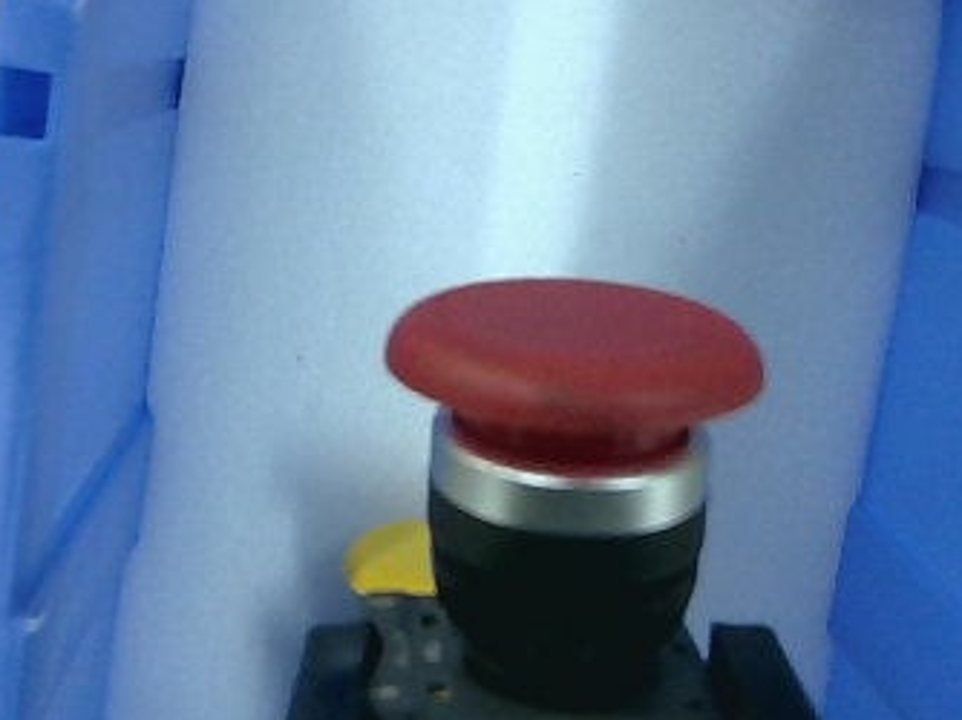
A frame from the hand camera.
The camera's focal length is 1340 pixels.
Question: narrower than 0.8 inches, the red button? Format: JSON
Answer: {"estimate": false}

Question: How far back from the lens is the red button (inches)? Format: JSON
Answer: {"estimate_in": 5.6}

